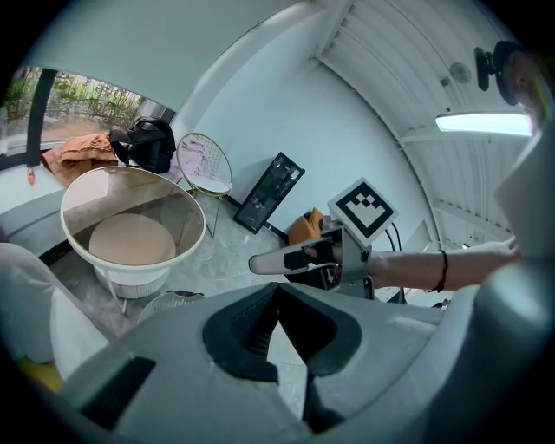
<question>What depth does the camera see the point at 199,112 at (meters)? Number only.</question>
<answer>0.741</answer>
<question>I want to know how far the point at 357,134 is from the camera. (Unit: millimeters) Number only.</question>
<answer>1711</answer>
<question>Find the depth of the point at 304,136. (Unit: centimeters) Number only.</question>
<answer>172.8</answer>
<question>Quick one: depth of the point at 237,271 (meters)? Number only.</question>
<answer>1.072</answer>
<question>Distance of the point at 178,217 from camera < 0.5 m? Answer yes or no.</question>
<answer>No</answer>
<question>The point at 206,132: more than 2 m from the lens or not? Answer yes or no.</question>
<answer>No</answer>
